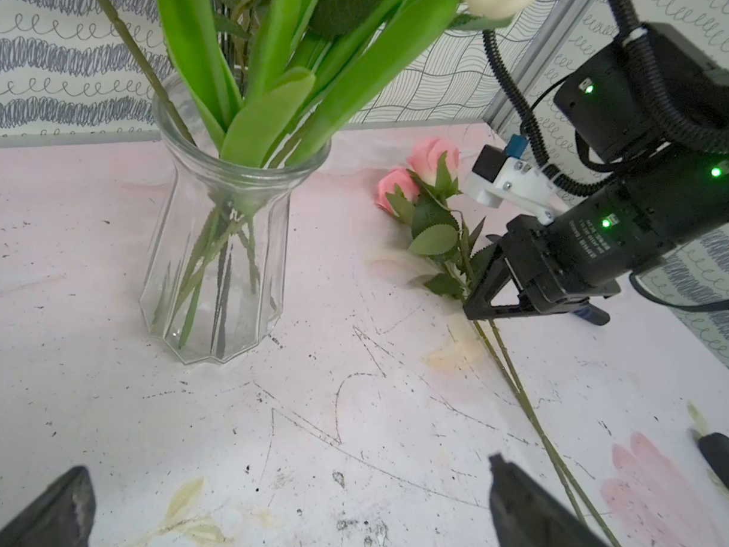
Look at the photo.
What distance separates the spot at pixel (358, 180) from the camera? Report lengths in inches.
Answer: Approximately 20.2in.
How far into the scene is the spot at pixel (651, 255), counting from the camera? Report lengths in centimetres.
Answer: Approximately 30.1cm.
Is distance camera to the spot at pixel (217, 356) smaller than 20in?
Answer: Yes.
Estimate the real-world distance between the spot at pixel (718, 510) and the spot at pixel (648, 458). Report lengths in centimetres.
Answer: Approximately 6.5cm.
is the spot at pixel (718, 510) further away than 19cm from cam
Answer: Yes.
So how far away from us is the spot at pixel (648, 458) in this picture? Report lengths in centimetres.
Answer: Approximately 43.2cm.
